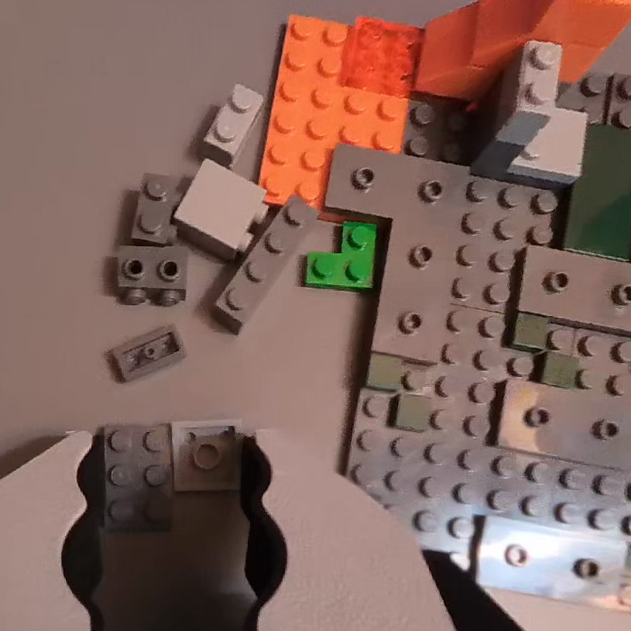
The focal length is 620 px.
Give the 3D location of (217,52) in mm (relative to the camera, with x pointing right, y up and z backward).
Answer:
(-27, 63, -176)

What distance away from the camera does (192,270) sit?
0.512 ft

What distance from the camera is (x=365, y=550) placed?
0.09 m

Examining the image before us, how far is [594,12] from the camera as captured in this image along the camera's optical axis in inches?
6.13

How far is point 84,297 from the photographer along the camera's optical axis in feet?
0.48

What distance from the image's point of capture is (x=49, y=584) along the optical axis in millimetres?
74

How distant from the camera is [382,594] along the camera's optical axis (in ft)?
0.27

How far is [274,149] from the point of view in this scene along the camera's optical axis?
6.48 inches

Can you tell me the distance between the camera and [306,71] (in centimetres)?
17.5

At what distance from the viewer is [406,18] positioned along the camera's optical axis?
19.0 centimetres
